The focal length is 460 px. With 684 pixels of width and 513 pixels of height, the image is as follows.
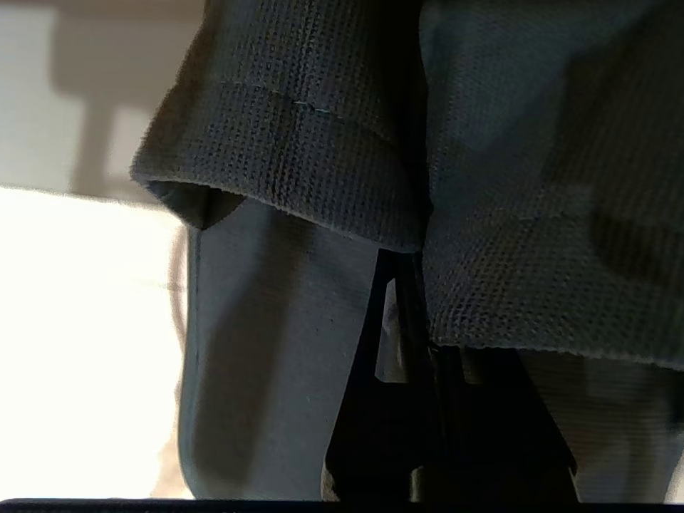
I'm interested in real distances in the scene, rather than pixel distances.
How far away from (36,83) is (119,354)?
160 millimetres

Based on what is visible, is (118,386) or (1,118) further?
(118,386)

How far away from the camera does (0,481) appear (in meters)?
0.320

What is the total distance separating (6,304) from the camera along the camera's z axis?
301 millimetres

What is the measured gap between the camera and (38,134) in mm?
182

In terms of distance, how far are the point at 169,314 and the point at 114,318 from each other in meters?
0.038

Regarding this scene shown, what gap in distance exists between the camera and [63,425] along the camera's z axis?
0.985 feet

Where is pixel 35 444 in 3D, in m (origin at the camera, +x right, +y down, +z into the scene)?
(-0.195, 0.120, 0.308)

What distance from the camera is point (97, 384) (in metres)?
0.289

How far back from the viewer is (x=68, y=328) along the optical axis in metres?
0.290

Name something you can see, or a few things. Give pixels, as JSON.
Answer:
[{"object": "slippers", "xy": [602, 236]}]

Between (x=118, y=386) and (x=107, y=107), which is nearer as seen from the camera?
(x=107, y=107)

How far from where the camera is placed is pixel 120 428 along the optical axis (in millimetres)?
288

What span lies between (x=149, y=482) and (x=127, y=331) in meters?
0.094

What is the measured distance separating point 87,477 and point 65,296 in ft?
0.379

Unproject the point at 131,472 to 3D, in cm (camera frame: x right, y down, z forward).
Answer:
(-12.8, 13.1, 28.9)

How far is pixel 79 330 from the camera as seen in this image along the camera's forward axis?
0.288 metres
